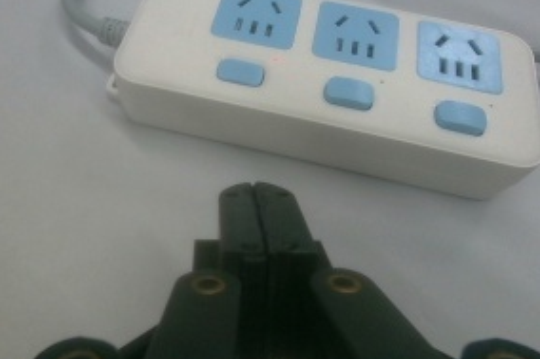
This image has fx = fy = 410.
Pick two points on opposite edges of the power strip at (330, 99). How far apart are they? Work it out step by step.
Physical size ≈ 7.2 cm
Opposite edges: (317, 162), (352, 4)
Size in pixels = √((352 - 317)² + (162 - 4)²) = 162 px
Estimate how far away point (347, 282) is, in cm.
7.3
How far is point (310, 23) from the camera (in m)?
0.174
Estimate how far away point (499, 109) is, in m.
0.157
